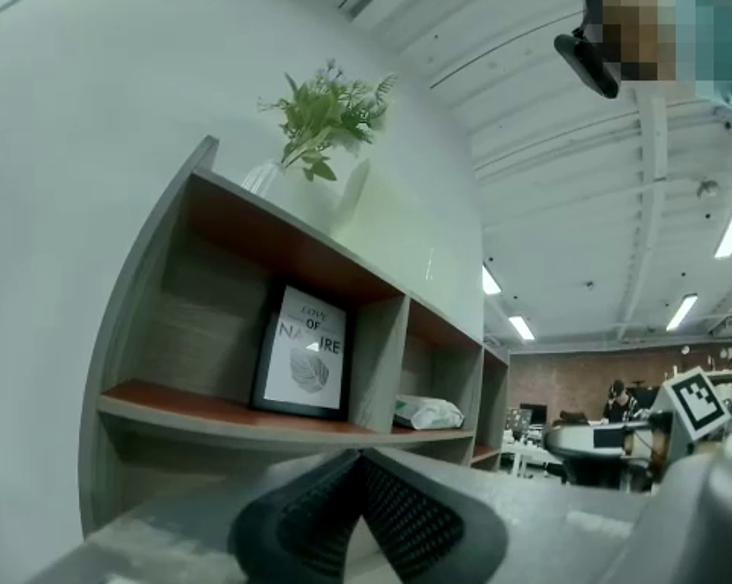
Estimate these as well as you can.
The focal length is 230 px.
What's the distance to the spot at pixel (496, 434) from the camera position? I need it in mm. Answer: 584 mm.
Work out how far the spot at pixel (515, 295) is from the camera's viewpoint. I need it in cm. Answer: 329.0 cm.
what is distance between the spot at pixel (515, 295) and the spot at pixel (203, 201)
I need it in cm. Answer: 396.4 cm.
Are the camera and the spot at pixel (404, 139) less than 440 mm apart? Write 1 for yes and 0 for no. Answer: 0
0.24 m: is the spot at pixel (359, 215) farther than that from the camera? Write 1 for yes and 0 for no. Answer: 1
